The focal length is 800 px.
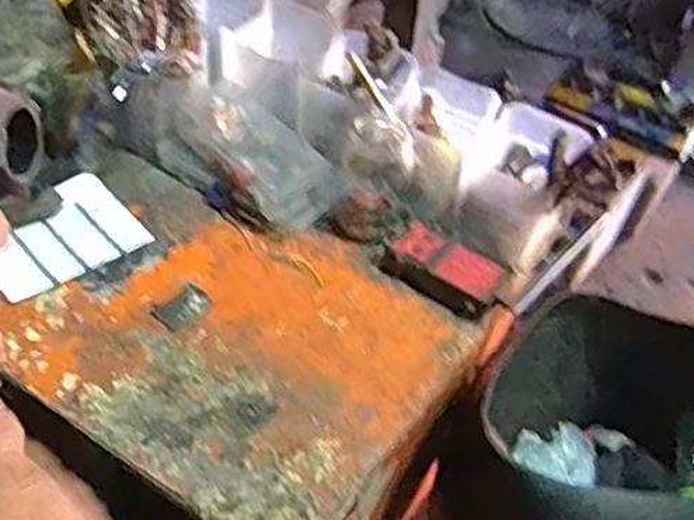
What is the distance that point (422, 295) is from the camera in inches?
28.28

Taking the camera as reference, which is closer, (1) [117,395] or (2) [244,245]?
(1) [117,395]

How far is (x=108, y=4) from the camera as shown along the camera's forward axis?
29.45 inches

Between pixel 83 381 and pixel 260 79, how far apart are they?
35.3 centimetres

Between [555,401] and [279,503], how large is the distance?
0.514 meters

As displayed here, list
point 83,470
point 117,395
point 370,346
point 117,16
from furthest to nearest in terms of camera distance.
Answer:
point 83,470 → point 117,16 → point 370,346 → point 117,395

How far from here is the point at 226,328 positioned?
0.664m

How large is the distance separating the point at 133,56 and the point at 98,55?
0.032 m

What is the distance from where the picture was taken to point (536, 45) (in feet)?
6.535

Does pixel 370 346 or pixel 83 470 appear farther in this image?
pixel 83 470

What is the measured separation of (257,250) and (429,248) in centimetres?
15.7

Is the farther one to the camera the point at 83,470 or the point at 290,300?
the point at 83,470

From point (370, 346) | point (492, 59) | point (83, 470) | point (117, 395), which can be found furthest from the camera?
point (492, 59)

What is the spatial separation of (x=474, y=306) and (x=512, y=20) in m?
1.538

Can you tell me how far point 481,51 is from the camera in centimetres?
195.0

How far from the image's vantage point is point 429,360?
0.662 meters

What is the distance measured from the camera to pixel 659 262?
1.511 meters

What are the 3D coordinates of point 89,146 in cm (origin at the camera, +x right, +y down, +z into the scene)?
(-24.8, -10.6, 76.8)

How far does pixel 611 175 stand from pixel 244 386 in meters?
0.888

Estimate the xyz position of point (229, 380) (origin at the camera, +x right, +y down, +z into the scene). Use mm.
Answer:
(-95, 97, 628)

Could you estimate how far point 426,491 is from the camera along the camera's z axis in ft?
3.228

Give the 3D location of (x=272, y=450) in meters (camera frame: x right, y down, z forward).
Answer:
(-0.057, 0.145, 0.587)

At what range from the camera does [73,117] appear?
0.741m
